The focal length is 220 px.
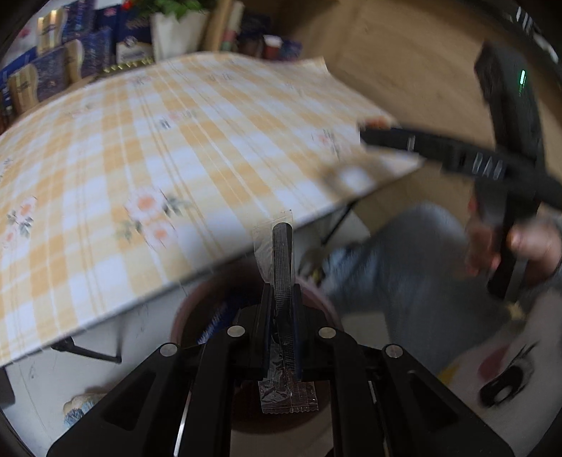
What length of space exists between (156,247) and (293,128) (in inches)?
10.42

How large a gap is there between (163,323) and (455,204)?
1.035 meters

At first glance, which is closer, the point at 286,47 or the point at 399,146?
the point at 399,146

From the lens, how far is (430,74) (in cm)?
47.7

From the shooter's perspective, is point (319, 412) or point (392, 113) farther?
point (392, 113)

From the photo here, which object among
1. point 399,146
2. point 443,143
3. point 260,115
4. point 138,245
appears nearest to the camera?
point 443,143

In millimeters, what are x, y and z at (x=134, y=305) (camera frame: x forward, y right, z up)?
(126, -107, -55)

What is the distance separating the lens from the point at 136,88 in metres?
0.300

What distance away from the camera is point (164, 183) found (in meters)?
0.191

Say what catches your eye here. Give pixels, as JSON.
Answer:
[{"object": "clear wrapper", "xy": [277, 370]}]

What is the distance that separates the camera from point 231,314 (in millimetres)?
307

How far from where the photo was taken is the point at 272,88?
1.371ft

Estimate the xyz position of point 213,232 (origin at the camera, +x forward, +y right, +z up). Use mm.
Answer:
(178, -56, -3)

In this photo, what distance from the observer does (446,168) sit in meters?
0.091

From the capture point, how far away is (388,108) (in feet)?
2.186

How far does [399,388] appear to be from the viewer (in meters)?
0.046

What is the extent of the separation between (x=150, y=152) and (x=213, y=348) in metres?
0.230

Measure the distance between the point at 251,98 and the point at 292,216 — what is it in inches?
10.88
